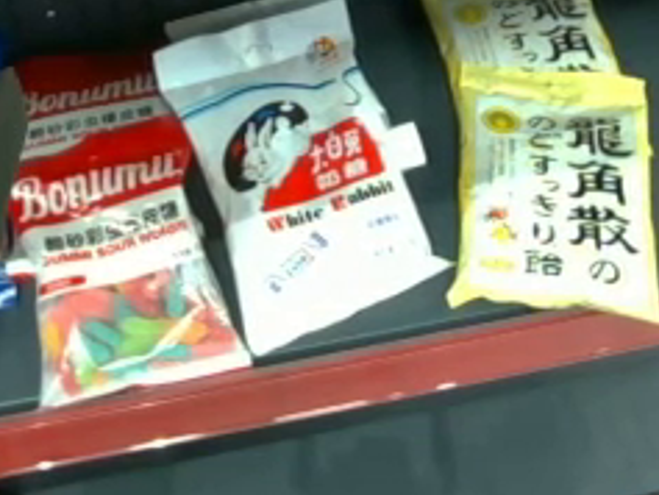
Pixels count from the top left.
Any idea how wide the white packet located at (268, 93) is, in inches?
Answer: 4.7
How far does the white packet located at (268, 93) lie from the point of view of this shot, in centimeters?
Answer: 62.1
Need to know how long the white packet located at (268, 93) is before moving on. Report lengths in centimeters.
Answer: 20.7
